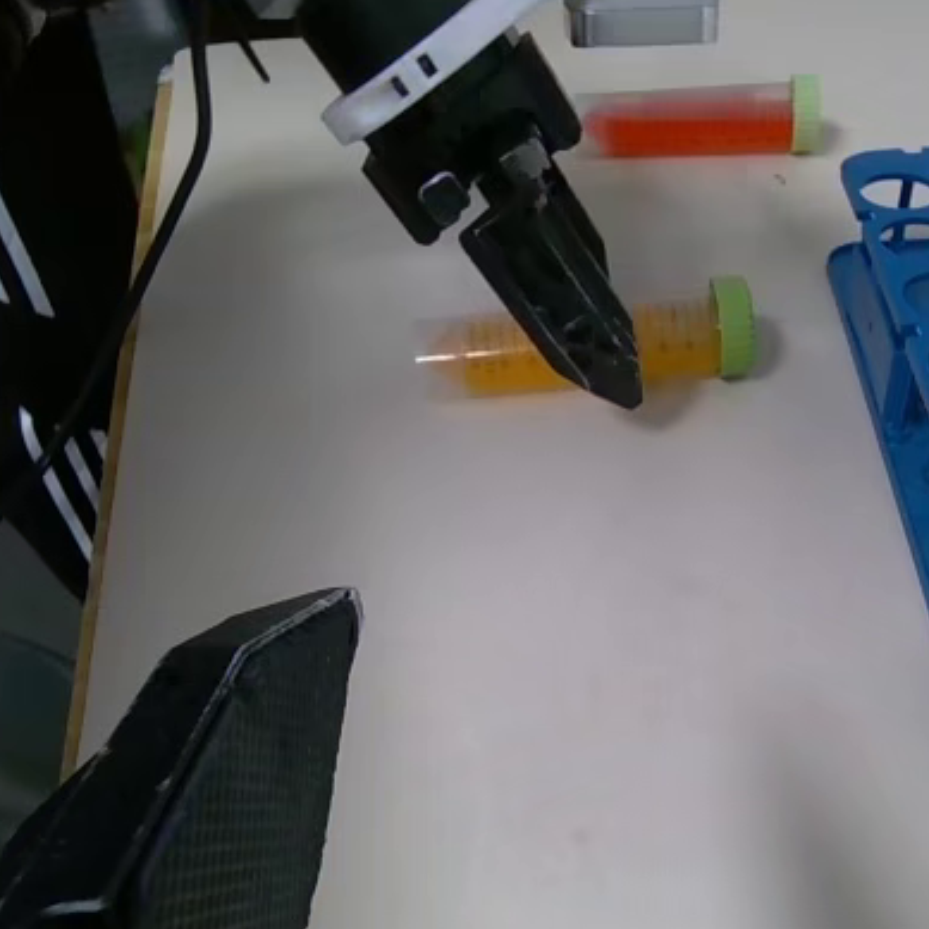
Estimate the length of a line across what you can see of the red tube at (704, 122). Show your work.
Actual size ≈ 3.0 cm
Opposite edges: (703, 88), (706, 155)
Apparent size = √((706 − 703)² + (155 − 88)²) = 67 px
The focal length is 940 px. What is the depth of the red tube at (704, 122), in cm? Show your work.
Depth = focal length × actual size / apparent size = 940 × 3.0 / 67 = 42.1 cm
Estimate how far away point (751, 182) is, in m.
0.435
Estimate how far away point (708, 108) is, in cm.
44.2
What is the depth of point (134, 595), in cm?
28.5
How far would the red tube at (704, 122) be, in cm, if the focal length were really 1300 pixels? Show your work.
Depth = focal length × actual size / apparent size = 1300 × 3.0 / 67 = 58.2 cm
